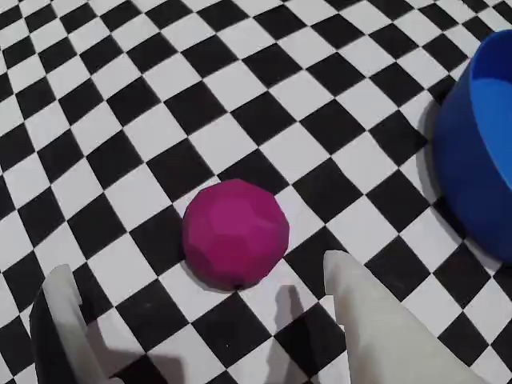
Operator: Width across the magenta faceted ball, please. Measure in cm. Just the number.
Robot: 3.3
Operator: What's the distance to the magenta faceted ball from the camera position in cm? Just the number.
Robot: 12.5
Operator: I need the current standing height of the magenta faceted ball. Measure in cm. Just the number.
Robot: 3.1
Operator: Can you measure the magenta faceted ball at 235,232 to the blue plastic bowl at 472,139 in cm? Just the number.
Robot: 8.6
